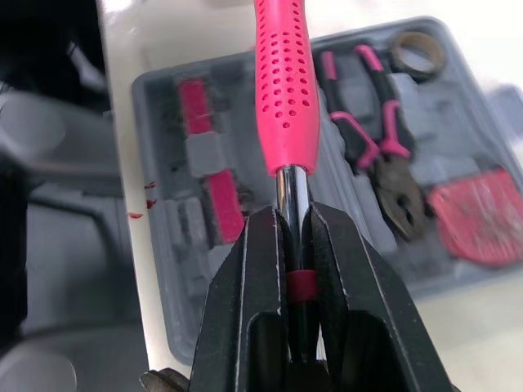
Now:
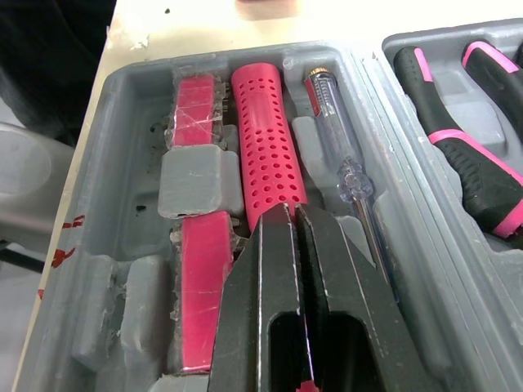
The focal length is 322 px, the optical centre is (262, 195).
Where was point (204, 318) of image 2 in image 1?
[229, 221]
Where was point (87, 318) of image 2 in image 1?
[172, 229]
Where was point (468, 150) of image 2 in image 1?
[349, 125]
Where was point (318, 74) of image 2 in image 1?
hidden
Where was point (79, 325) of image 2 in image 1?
[170, 233]
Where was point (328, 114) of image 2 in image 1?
hidden
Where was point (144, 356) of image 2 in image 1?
[203, 241]
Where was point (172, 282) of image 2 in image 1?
[206, 208]
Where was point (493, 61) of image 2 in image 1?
[368, 61]
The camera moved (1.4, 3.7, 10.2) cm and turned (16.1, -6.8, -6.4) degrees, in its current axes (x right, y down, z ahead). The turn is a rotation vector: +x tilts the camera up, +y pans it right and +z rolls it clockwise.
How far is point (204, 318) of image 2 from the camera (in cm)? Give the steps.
Match in image 1: (229, 221)
Lens distortion: small
Corrected for the turn = (229, 221) rotated by (-16.1, 6.8, 6.4) degrees = (258, 314)
Parallax in x = 258 - 204 = 54 px
Pixels from centre = 258 - 262 = -4 px
Depth = (focal length × move right - pixels from centre × move ahead) / parallax = (322 × 1.4 - (-4) × 10.2) / 54 = (450.8 - (-40.8)) / 54 = 491.6 / 54 = 9.1 cm
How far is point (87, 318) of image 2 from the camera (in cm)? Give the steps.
Match in image 1: (172, 229)
Lens distortion: small
Corrected for the turn = (172, 229) rotated by (-16.1, 6.8, 6.4) degrees = (199, 315)
Parallax in x = 199 - 87 = 112 px
Pixels from centre = 199 - 262 = -63 px
Depth = (focal length × move right - pixels from centre × move ahead) / parallax = (322 × 1.4 - (-63) × 10.2) / 112 = (450.8 - (-642.6)) / 112 = 1093.4 / 112 = 9.8 cm
